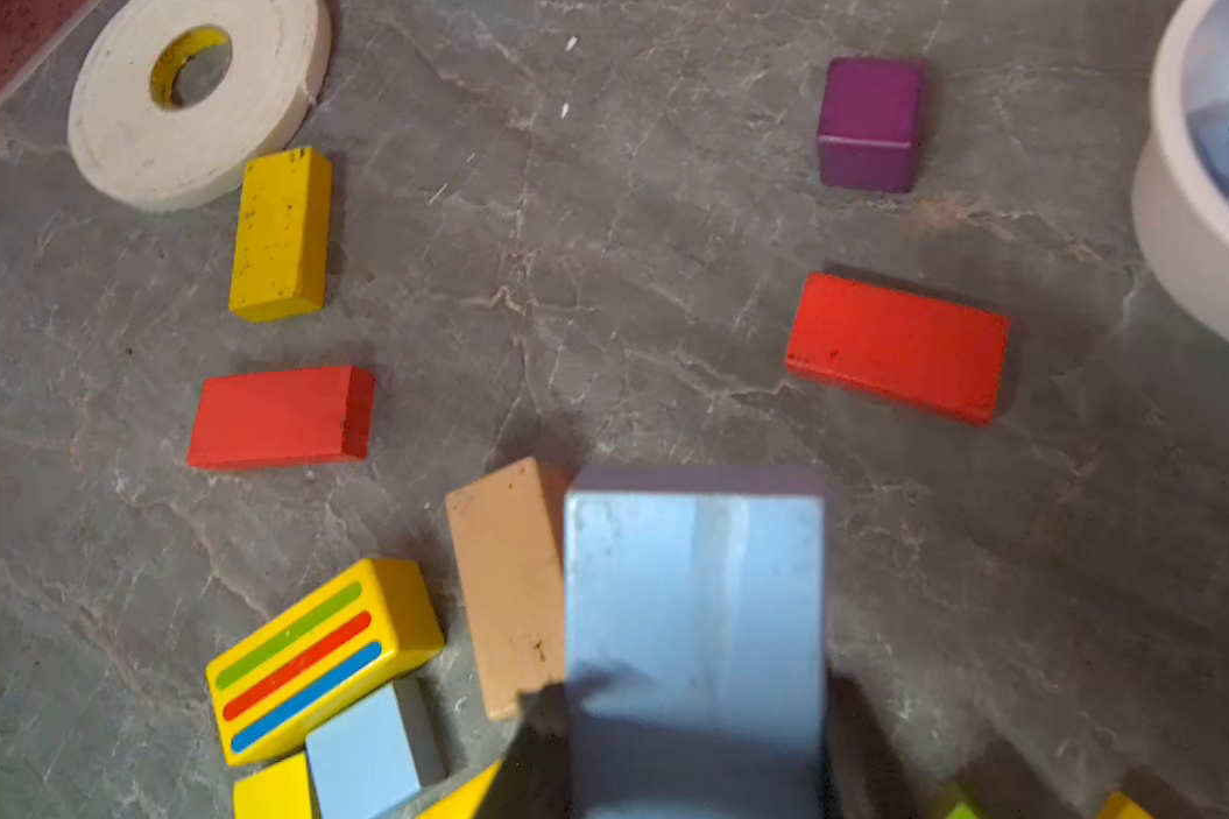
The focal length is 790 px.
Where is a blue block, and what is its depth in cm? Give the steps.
Pixel: (690, 546)
Edges: (571, 735), (820, 735)
Span in the image = 820 − 571 = 249 px
Real span ≈ 2.6 cm
Depth = focal length × real span ÷ span in the image = 790 × 2.6 ÷ 249 = 8.2 cm
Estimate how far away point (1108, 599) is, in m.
0.211
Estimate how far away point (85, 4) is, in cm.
46.2
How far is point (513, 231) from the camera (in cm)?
29.2
